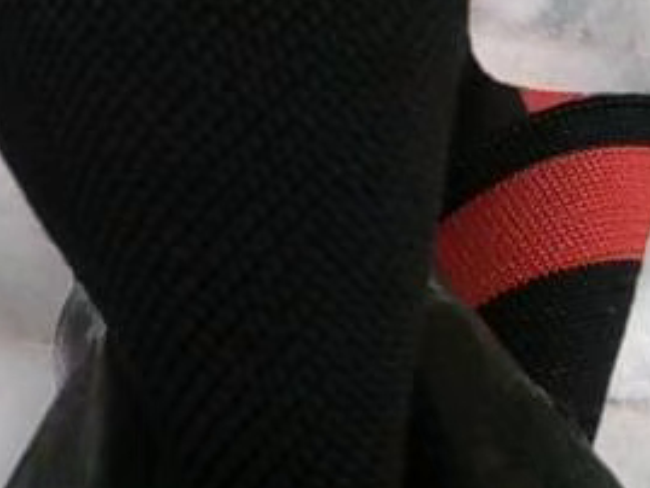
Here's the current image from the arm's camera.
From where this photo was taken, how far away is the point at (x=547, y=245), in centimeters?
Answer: 10.9 cm
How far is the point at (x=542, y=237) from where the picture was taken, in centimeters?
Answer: 10.9 cm
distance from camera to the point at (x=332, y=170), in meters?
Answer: 0.059 m
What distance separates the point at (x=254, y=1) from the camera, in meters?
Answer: 0.057 m
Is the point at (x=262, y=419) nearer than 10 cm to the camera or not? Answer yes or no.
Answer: yes
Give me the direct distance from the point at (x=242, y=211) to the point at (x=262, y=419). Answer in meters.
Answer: 0.012 m
